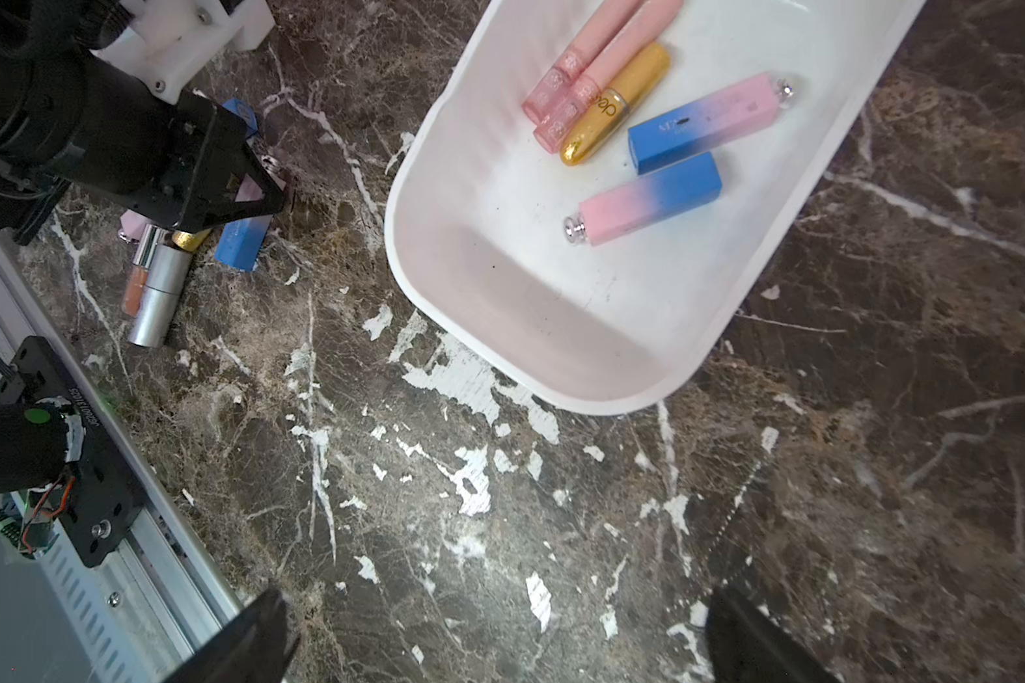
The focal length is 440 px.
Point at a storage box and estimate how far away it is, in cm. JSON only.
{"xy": [518, 311], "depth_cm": 26.2}
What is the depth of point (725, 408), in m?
0.225
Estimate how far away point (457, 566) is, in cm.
26.0
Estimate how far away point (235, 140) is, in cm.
23.7
